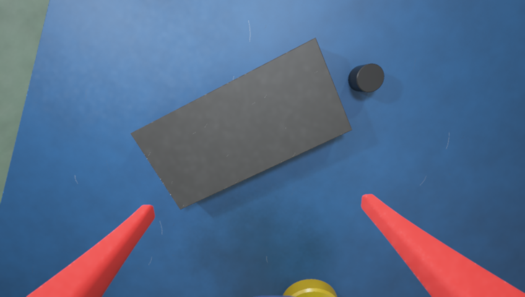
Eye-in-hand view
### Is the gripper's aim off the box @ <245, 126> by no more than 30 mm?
yes

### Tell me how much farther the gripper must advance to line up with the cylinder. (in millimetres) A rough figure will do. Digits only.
172

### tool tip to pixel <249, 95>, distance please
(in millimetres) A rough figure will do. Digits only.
169

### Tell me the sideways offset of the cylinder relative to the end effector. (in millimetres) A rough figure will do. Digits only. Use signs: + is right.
123

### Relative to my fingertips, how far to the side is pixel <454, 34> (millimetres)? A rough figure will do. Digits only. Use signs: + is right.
235

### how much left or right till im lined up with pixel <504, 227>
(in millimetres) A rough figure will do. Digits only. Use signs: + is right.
364

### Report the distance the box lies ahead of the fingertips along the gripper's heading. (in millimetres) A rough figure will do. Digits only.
163

